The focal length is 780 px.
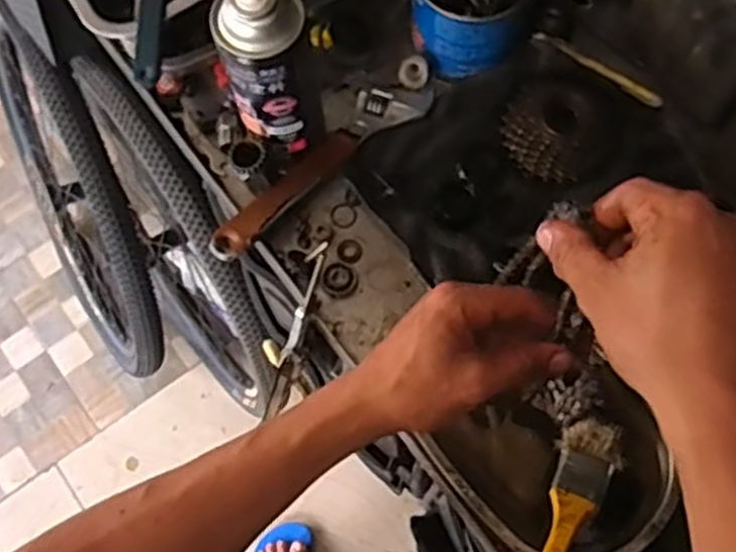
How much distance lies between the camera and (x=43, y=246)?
161.8 cm

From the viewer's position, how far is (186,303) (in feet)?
4.842

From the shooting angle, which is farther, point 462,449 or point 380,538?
point 380,538

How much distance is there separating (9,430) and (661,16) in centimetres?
134.9

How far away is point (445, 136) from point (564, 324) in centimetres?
27.9

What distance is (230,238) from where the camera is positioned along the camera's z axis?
0.622 m

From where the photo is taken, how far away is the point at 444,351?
0.429 m

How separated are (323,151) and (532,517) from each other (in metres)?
0.339

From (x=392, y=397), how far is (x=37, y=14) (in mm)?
781

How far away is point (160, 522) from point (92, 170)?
0.745 metres

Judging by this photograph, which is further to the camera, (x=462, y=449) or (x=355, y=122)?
(x=355, y=122)

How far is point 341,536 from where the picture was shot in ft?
4.515

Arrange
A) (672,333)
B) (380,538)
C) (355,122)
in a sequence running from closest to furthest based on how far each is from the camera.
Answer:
(672,333) < (355,122) < (380,538)

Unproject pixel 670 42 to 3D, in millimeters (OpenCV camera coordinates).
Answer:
(244, -184, 632)

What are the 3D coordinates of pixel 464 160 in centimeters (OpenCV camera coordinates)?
(8.4, -9.6, 67.3)

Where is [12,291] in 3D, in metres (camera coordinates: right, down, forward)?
(-0.708, 0.039, 1.584)

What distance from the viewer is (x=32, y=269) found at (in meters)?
1.598

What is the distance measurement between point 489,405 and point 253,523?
0.750 feet

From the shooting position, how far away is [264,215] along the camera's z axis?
2.068ft

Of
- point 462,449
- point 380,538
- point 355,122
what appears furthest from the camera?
point 380,538

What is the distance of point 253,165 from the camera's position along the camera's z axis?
0.625 metres

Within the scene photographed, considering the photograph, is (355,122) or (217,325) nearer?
(355,122)

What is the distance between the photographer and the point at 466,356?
1.409 ft
